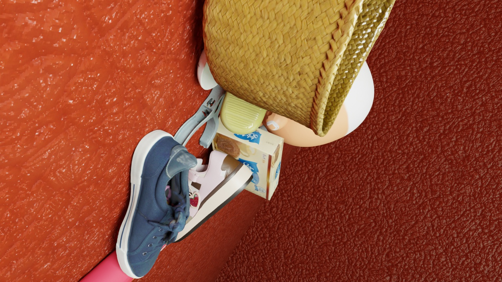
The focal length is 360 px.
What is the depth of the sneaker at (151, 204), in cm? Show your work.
Edges: (167, 132), (140, 278)
Actual size across the line of sight: about 24.7 cm
Apparent size = sqrt((167 - 140)^2 + (278 - 132)^2) = 148 px
Depth = focal length * actual size / apparent size = 360 * 24.7 / 148 = 60.1 cm
